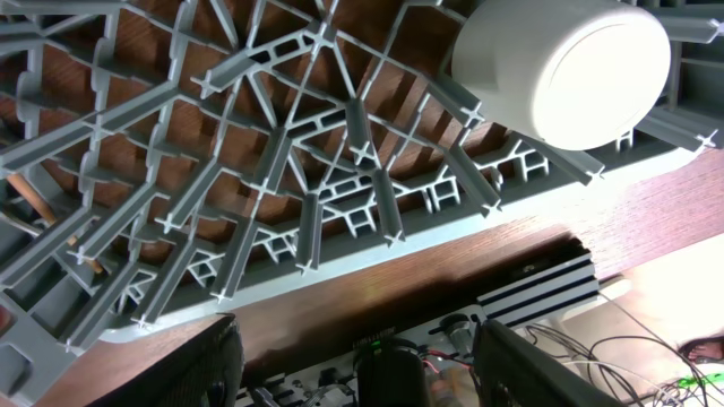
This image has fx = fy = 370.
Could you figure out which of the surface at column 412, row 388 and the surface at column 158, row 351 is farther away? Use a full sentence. Of the surface at column 412, row 388 and the surface at column 158, row 351, the one with the larger depth is the surface at column 158, row 351.
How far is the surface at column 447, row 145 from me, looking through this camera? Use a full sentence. The depth of the surface at column 447, row 145 is 24.8 centimetres.
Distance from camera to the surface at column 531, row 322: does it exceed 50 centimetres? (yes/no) No
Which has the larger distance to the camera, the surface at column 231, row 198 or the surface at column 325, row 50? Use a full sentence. As for the surface at column 231, row 198 and the surface at column 325, row 50, the farther away is the surface at column 231, row 198.
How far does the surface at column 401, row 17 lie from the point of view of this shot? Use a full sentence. The distance between the lens and the surface at column 401, row 17 is 20.2 centimetres.
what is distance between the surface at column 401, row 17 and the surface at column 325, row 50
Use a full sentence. The real-world distance between the surface at column 401, row 17 and the surface at column 325, row 50 is approximately 4.6 centimetres.
